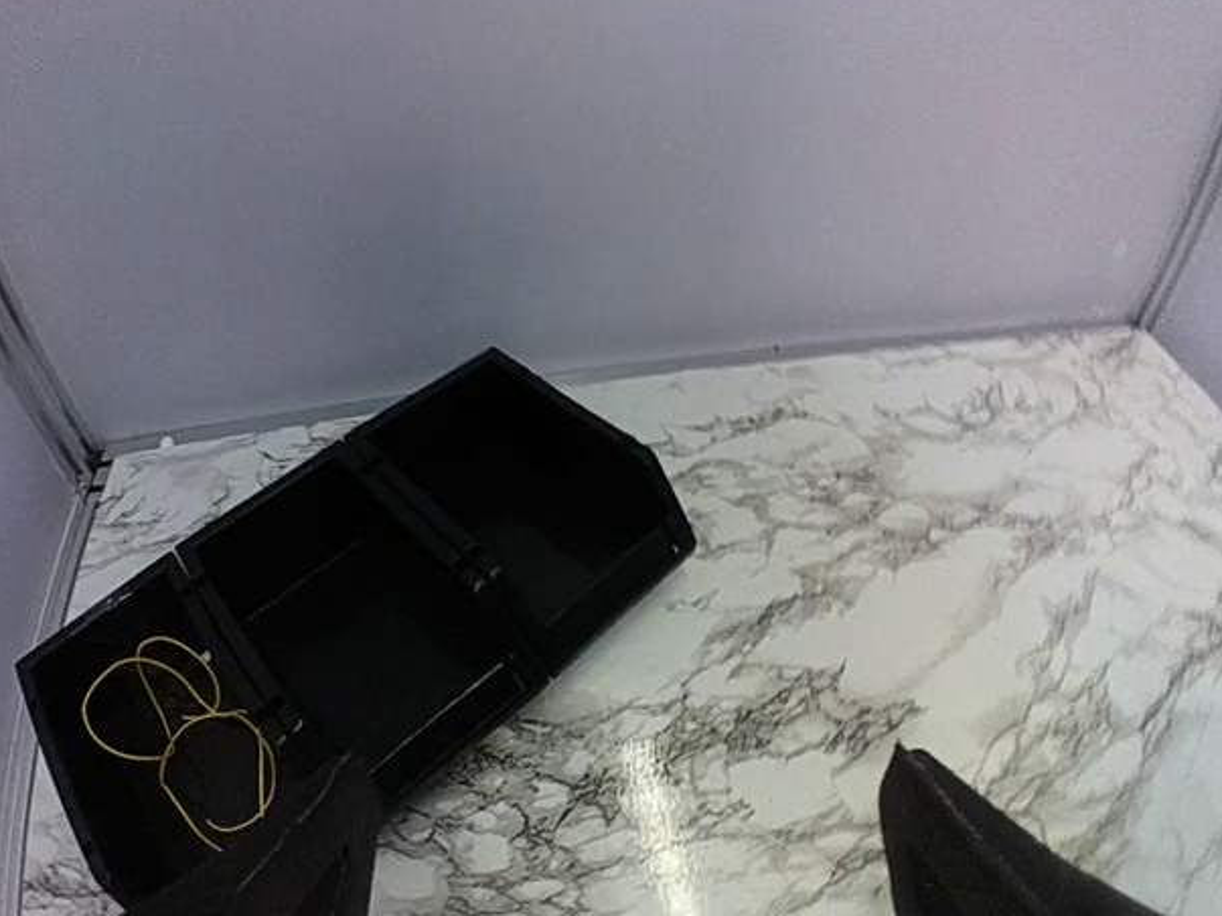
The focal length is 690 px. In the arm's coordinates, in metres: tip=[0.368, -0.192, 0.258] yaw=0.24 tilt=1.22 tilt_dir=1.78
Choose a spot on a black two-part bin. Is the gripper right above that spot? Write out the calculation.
Black two-part bin: at (388, 600)
Where the gripper would land: below the image
Offset right in the image: about -0.134 m
Offset up in the image: about 0.186 m
Image right, in the arm's axes = (cos(yaw), sin(yaw)) = (cos(0.24), sin(0.24)) = (0.971, 0.238)
Image up, in the arm's axes = (-sin(yaw), cos(yaw)) = (-0.238, 0.971)
Move = offset right * image right + offset up * image up = -0.134 * (0.971, 0.238) + 0.186 * (-0.238, 0.971) = (-0.174, 0.149) m
New position = tip + move = (0.368, -0.192) + (-0.174, 0.149) = (0.194, -0.043) m
Length of the move = sqrt((-0.174)^2 + 0.149^2) = 0.229 m
Lined up (within 0.02 m)? 0.229 >= 0.02, so no
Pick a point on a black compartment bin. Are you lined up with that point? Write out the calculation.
Black compartment bin: at (562, 509)
Where the gripper would land: below the image
Offset right in the image: about -0.029 m
Offset up in the image: about 0.263 m
Image right, in the arm's axes = (cos(yaw), sin(yaw)) = (cos(0.24), sin(0.24)) = (0.971, 0.238)
Image up, in the arm's axes = (-sin(yaw), cos(yaw)) = (-0.238, 0.971)
Move = offset right * image right + offset up * image up = -0.029 * (0.971, 0.238) + 0.263 * (-0.238, 0.971) = (-0.091, 0.248) m
New position = tip + move = (0.368, -0.192) + (-0.091, 0.248) = (0.277, 0.056) m
Length of the move = sqrt((-0.091)^2 + 0.248^2) = 0.264 m
Lined up (within 0.02 m)? 0.264 >= 0.02, so no
